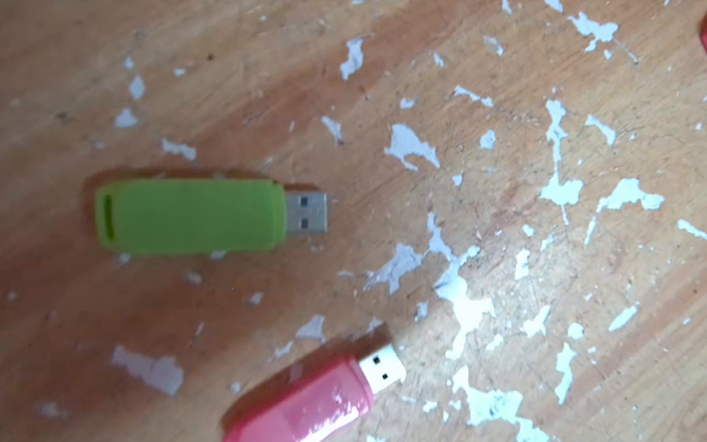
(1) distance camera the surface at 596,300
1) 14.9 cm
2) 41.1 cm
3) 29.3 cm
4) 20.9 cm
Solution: 1
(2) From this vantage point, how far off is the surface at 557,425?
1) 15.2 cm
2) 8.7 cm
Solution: 1
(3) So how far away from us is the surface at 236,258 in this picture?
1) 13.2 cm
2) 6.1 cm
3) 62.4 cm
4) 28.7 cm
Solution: 1
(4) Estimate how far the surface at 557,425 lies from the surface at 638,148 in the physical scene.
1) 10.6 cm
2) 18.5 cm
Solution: 1
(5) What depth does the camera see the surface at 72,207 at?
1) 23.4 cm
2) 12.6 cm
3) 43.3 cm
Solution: 2
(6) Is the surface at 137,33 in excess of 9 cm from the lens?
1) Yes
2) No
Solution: 1
